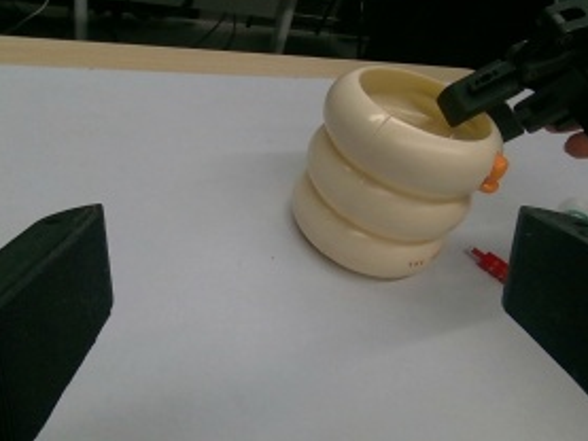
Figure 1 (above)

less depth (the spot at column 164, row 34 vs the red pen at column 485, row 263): red pen at column 485, row 263
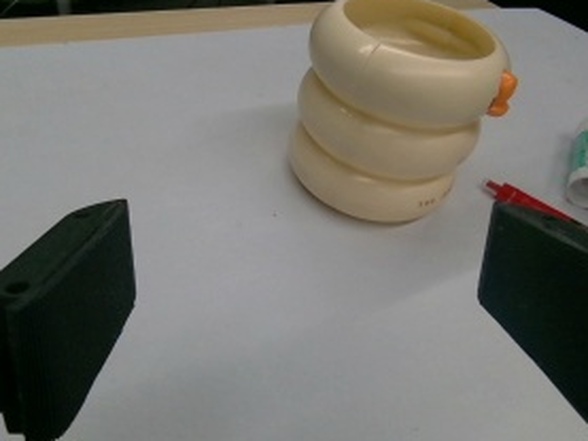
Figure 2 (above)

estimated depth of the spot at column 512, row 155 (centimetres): 34.6
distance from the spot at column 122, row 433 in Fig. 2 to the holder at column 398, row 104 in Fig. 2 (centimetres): 17.7
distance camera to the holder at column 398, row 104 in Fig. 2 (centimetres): 21.2
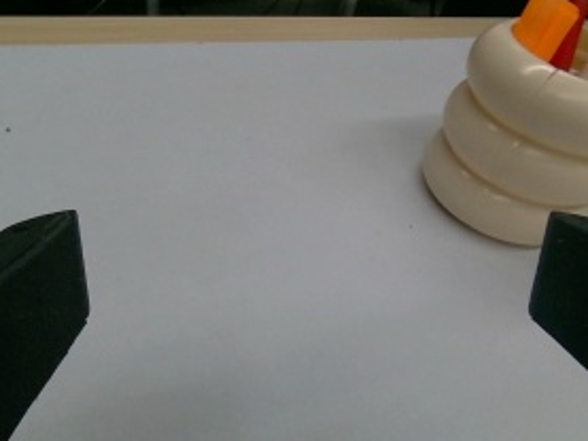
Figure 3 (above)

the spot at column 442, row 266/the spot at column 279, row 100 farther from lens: spot at column 279, row 100
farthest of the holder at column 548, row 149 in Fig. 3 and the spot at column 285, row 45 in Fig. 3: spot at column 285, row 45 in Fig. 3
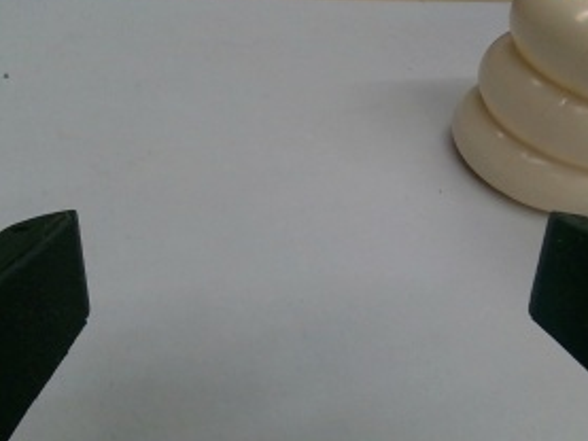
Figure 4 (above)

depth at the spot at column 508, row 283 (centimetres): 21.6
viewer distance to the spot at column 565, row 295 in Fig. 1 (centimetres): 8.6
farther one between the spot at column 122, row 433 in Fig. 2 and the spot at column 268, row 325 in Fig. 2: spot at column 268, row 325 in Fig. 2
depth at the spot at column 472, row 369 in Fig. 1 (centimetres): 25.3
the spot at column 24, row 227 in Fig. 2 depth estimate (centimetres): 22.4
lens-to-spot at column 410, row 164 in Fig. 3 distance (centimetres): 31.2
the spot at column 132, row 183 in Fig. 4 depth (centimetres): 21.1
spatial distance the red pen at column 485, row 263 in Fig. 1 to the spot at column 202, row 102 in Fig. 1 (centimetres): 25.3
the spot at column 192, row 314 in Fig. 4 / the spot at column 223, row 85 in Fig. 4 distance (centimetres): 15.7
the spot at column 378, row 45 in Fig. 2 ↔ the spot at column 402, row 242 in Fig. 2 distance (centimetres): 10.8
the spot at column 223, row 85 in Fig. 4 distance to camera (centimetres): 27.7
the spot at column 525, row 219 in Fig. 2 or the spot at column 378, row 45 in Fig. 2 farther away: spot at column 378, row 45 in Fig. 2
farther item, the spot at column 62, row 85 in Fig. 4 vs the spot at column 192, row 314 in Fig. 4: spot at column 62, row 85 in Fig. 4
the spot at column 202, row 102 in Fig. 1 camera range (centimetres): 38.5
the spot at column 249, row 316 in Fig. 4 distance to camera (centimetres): 17.7
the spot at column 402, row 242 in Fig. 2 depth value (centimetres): 26.1
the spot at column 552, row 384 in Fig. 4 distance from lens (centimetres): 18.4
